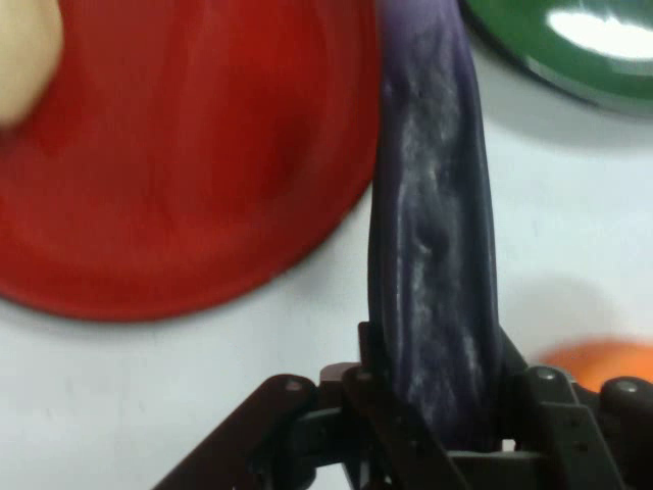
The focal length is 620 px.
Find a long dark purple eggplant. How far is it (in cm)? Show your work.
Location: (432, 235)
Endpoints: (370, 229), (492, 220)
Size in the image = √((492 - 370)² + (229 - 220)²) = 122 px
True size ≈ 3.1 cm
Distance from the camera = focal length · true size / size in the image = 620 · 3.1 / 122 = 15.8 cm
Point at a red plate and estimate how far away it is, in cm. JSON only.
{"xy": [198, 142], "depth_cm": 29.5}
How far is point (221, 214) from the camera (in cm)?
29.4
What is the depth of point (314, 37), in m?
0.295
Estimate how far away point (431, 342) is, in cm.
15.1
